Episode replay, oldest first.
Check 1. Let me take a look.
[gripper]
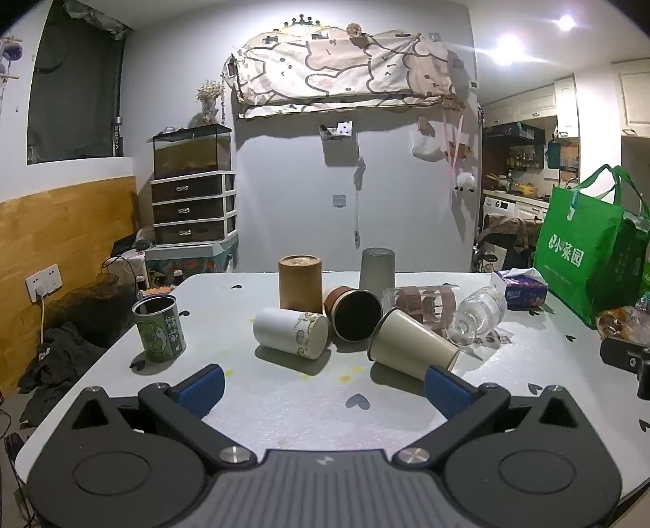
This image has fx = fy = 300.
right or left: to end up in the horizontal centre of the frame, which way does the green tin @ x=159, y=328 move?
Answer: right
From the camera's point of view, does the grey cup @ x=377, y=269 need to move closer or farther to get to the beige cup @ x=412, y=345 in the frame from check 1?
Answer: closer
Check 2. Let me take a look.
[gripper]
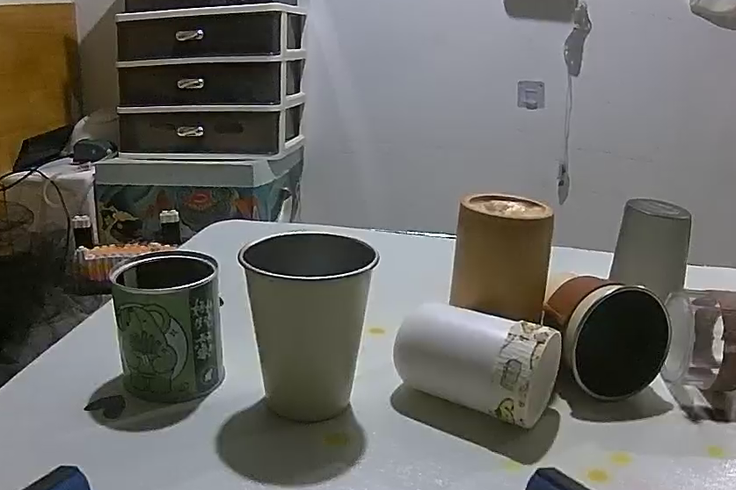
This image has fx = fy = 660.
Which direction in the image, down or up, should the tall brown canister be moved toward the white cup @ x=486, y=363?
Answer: down
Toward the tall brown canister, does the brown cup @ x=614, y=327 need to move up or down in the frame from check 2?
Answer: up
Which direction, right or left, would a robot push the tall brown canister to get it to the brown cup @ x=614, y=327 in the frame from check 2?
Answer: right
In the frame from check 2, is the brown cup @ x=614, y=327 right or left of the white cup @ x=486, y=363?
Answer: right
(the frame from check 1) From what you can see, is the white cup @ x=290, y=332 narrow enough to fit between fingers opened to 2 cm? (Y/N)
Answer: N
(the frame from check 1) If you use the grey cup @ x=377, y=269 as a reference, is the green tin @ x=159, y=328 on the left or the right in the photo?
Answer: left
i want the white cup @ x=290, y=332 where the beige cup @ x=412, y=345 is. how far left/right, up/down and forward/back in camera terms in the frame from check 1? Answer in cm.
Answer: 15.0 cm right / 1.0 cm down / 5.1 cm back
